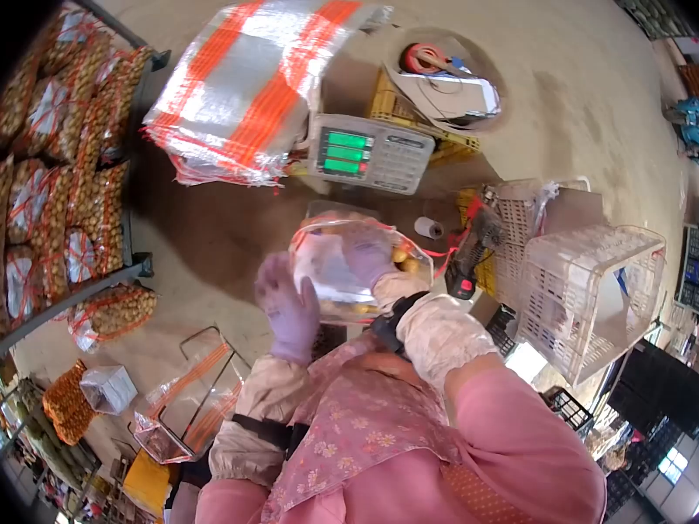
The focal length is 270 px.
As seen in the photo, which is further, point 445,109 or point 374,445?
point 445,109

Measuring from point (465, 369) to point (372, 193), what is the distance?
100.0 centimetres

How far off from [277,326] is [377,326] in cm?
16.3

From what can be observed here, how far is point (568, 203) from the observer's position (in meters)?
0.778

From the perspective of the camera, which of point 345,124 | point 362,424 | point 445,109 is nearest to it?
point 362,424

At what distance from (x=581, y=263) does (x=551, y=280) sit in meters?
0.119

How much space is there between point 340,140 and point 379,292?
0.317 meters

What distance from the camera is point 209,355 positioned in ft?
3.683

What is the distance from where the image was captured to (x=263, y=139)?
0.577 metres

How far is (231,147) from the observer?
0.545 m

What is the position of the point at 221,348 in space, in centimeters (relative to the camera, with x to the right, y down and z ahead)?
(-65.6, 42.5, 120.2)

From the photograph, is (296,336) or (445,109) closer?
(296,336)

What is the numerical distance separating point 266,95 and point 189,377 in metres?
1.197

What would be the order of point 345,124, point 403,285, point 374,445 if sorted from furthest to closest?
point 345,124
point 403,285
point 374,445

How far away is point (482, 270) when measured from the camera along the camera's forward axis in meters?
1.165

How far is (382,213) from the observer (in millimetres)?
1195

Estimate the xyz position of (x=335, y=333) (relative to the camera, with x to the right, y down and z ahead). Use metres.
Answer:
(-0.059, 0.285, 1.054)

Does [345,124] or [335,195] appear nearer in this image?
[345,124]

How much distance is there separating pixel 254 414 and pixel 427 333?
0.891 feet

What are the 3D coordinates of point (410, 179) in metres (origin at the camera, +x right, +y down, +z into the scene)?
(0.134, -0.186, 0.574)

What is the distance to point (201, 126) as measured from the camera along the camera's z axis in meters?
0.530

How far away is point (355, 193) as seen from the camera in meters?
1.188

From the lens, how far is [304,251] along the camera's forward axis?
54.1 centimetres
